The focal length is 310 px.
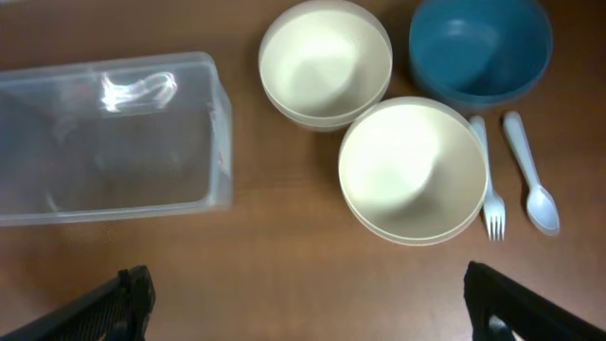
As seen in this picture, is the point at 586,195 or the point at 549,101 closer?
the point at 586,195

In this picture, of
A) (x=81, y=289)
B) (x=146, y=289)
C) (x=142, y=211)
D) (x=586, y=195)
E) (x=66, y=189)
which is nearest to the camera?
(x=146, y=289)

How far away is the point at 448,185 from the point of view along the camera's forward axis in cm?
39.8

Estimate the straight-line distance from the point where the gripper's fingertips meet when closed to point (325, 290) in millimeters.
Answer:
323

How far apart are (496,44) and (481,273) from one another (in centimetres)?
46.7

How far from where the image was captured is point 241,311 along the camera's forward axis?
396 mm

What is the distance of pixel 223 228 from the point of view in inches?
16.56

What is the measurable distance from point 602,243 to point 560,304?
9.4cm

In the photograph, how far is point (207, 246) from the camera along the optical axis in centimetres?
41.7

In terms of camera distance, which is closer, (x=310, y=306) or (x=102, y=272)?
(x=310, y=306)

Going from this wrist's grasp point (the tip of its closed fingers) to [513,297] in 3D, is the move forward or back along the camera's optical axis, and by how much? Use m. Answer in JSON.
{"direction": "back", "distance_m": 0.024}

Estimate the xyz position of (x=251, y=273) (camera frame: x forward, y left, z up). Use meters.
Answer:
(0.405, 0.065, -0.137)

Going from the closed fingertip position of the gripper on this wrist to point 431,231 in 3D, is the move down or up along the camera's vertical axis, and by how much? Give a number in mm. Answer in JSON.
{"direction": "down", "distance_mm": 37}

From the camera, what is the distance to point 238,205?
16.76 inches

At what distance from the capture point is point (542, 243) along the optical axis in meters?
0.38

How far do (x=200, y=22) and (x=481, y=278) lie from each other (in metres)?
0.54

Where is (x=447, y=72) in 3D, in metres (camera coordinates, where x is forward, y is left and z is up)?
(0.438, -0.211, 0.139)

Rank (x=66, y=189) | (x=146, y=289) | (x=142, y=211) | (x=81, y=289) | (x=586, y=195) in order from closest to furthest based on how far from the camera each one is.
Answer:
(x=146, y=289)
(x=142, y=211)
(x=586, y=195)
(x=81, y=289)
(x=66, y=189)

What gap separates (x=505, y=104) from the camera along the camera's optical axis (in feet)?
1.39

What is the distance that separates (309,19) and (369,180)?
236mm

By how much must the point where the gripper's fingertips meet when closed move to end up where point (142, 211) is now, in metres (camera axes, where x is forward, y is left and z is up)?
(0.237, 0.171, -0.011)

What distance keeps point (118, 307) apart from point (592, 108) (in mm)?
566

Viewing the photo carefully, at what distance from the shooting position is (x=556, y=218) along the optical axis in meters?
0.38

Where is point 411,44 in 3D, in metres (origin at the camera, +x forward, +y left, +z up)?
(0.380, -0.138, 0.155)

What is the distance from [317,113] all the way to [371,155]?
0.10m

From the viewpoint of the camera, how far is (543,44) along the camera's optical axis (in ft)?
1.23
